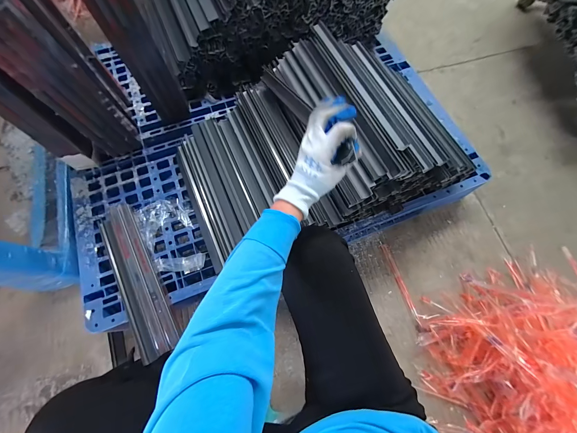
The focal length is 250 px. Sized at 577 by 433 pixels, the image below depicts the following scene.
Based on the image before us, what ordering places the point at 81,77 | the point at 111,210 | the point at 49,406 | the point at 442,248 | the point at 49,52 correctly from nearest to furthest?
the point at 49,406 < the point at 49,52 < the point at 81,77 < the point at 111,210 < the point at 442,248

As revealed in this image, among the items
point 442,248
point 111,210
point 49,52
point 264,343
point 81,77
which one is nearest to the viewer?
point 264,343

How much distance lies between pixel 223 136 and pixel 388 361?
65.3 centimetres

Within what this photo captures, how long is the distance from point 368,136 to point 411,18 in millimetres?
1202

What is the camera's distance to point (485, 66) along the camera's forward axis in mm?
1069

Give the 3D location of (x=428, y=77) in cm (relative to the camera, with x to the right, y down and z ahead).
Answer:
(61.9, -61.5, 110.4)

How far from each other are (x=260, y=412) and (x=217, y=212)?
488mm

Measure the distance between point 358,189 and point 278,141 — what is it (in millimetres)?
234

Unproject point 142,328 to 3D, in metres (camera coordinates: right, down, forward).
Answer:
(-0.368, 0.283, 0.626)

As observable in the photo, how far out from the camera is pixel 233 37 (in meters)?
0.798

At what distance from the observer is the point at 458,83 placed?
44.51 inches

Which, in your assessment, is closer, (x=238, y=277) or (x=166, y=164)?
(x=238, y=277)

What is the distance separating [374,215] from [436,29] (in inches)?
44.83

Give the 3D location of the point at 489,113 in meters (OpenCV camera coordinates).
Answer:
(0.848, -0.437, 1.056)

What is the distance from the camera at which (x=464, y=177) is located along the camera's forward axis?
29.64 inches

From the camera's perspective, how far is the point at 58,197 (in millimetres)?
858

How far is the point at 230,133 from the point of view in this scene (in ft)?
2.253

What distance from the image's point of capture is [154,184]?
2.617 ft

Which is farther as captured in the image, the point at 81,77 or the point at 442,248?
the point at 442,248

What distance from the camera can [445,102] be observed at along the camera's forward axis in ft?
3.860

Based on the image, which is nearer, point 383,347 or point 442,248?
point 383,347

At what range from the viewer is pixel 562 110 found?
100.8 centimetres

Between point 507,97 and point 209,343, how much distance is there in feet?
4.816
